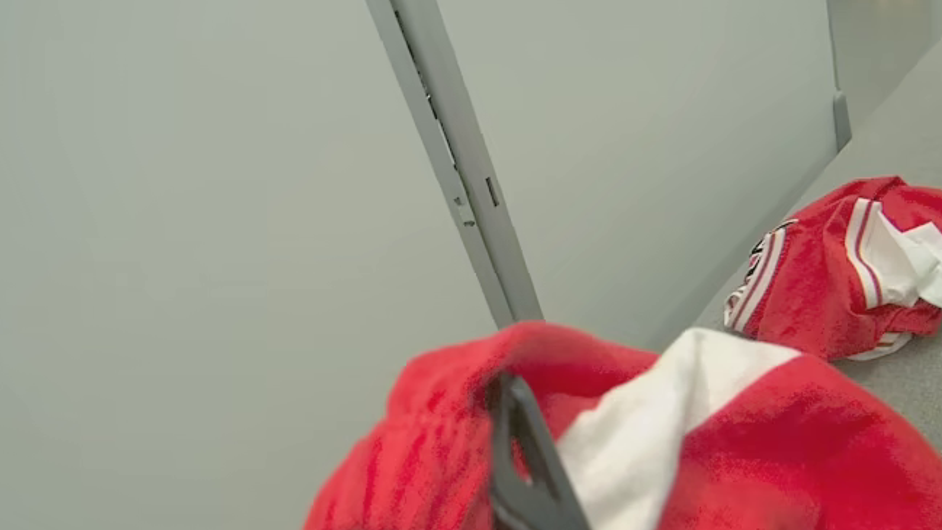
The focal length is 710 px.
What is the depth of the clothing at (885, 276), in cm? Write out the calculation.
Physical size ≈ 12.3 cm
Endpoints: (836, 191), (919, 334)
Size in the image = √((919 − 836)² + (334 − 191)²) = 165 px
Depth = focal length × physical size / size in the image = 710 × 12.3 / 165 = 52.9 cm
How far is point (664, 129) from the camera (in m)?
1.029
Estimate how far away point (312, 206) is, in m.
0.664
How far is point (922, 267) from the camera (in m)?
0.504
